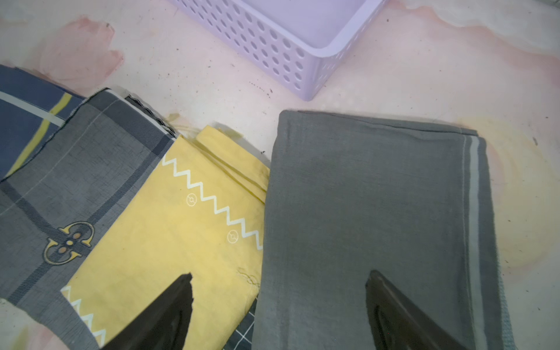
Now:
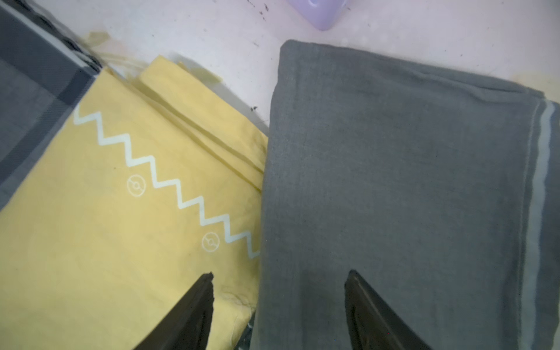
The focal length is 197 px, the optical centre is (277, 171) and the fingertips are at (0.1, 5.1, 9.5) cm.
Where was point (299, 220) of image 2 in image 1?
[287, 220]
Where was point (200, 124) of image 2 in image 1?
[229, 163]
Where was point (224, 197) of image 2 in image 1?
[242, 207]
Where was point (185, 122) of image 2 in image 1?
[220, 162]
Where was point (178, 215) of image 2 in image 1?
[214, 218]
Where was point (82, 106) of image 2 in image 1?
[167, 155]
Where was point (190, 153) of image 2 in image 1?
[223, 180]
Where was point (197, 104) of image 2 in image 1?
[227, 152]
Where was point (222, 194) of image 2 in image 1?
[241, 205]
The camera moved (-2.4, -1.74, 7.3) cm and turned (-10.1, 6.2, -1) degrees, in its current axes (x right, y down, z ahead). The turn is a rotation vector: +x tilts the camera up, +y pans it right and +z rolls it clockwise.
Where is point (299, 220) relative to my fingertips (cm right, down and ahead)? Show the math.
Same point in image 1: (287, 220)
Lens distortion: small
Without the rotation = (287, 220) rotated by (10.1, -6.2, 1) degrees = (265, 184)
Parallax in y = 184 − 220 = -36 px
Pixels from centre = 184 − 171 = 13 px
Depth = (focal length × move down − pixels from centre × move ahead) ÷ parallax = (197 × (-1.74) − 13 × 7.3) ÷ (-36) = (-342.78 − 94.9) ÷ (-36) = -437.68 ÷ (-36) = 12.2 cm
Right of the camera ≈ 1.4 cm
Down from the camera ≈ 2.8 cm
Offset = (right, down, depth) − fingertips = (1.4, 2.8, 12.2) − (0.1, 5.1, 9.5) = (1.3, -2.3, 2.7) cm
Between the fingers? no
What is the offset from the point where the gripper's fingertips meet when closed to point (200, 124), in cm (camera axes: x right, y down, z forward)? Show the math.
Same point in image 1: (229, 163)
Lens distortion: small
Without the rotation = (229, 163) rotated by (10.1, -6.2, 1) degrees = (205, 126)
Parallax in x = 205 − 200 = 5 px, too small to triangulate
Estimated depth ≈ 12.4 cm
Right of the camera ≈ -4.9 cm
Down from the camera ≈ -2.8 cm
Offset = (right, down, depth) − fingertips = (-4.9, -2.8, 12.4) − (0.1, 5.1, 9.5) = (-5.0, -7.9, 2.9) cm
Between the fingers? no
